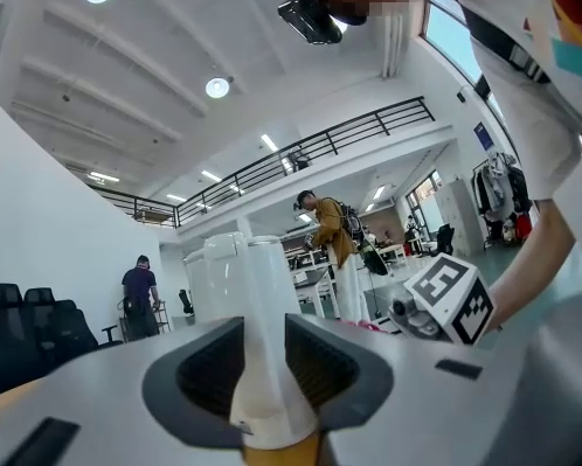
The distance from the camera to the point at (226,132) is 222 inches.
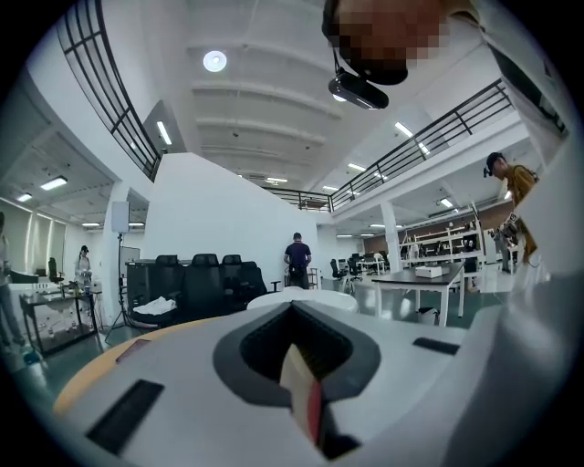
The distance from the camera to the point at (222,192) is 116 inches.
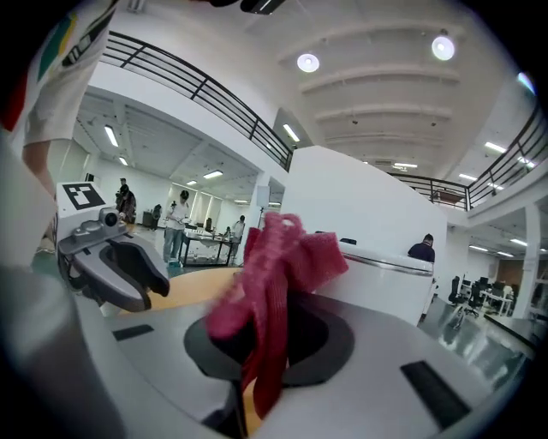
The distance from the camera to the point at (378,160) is 229 inches.
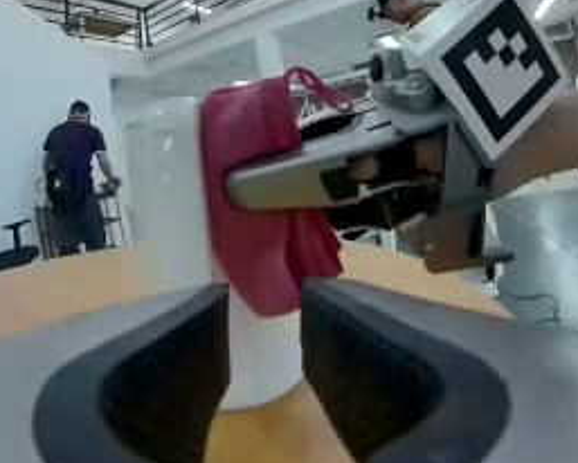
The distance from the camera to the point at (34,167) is 102 inches.
